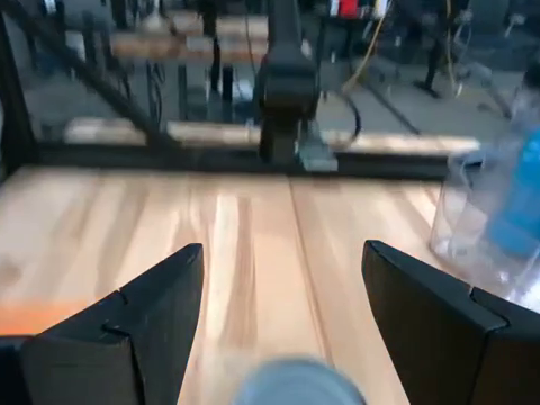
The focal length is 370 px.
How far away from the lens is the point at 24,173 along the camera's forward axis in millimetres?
491

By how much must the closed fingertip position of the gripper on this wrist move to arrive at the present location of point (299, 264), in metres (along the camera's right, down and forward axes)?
(0.024, 0.046, 0.271)

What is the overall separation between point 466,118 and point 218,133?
357.3 cm

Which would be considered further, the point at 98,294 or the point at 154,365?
the point at 98,294

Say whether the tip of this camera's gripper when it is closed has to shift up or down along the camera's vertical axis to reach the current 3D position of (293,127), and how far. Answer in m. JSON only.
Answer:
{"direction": "up", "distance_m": 0.119}

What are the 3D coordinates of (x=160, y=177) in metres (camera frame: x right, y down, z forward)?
(-0.155, -0.036, 0.512)

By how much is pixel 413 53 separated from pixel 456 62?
20.06 inches

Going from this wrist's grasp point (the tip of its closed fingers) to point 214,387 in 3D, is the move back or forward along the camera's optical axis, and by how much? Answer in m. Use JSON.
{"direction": "forward", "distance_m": 0.152}

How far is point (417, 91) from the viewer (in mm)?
4210

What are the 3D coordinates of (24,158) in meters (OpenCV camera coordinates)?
(-0.341, -0.062, 0.495)

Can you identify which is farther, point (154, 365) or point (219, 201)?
point (219, 201)

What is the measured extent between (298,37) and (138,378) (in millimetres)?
492

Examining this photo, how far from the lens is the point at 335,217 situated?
461 mm

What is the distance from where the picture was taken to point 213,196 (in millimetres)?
482

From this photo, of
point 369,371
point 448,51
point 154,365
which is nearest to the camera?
point 154,365

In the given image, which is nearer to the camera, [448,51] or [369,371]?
[369,371]

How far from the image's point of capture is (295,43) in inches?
18.73

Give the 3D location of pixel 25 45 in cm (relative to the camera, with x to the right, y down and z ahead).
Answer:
(-29.9, -19.1, 43.3)

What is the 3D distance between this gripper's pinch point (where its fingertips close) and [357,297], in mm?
261

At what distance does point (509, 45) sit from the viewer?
4.192m

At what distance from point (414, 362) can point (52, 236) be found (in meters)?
0.404

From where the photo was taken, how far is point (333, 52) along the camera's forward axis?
4.015 metres

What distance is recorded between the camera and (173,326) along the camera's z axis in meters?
0.077

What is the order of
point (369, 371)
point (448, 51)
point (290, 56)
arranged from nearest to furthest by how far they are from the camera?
1. point (369, 371)
2. point (290, 56)
3. point (448, 51)

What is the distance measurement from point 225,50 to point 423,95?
10.964ft

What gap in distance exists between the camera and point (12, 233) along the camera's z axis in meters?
0.383

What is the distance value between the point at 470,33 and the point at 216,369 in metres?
4.877
